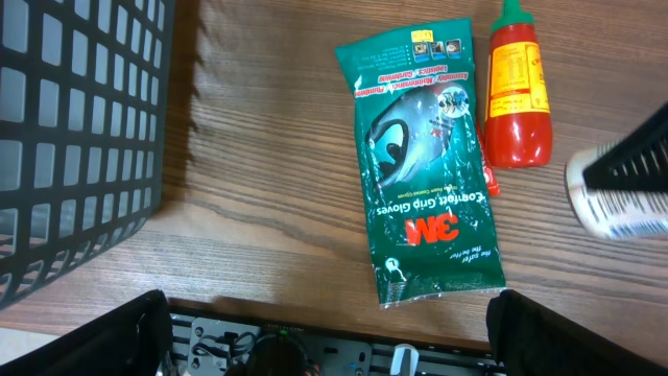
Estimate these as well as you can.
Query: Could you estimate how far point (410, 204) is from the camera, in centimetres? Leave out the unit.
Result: 36.7
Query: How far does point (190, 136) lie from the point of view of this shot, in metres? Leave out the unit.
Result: 0.382
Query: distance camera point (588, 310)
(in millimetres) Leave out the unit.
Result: 389
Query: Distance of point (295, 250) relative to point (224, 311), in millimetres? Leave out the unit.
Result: 111
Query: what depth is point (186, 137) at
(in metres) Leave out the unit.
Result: 0.383
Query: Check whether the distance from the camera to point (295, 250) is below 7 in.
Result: no
